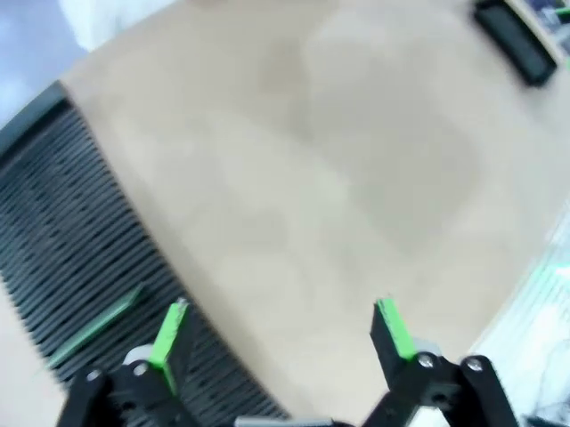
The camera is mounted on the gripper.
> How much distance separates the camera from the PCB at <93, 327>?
I'd say 25.9 centimetres.
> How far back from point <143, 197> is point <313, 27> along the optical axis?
My estimate is 5.7 centimetres.
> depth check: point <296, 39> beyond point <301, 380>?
yes
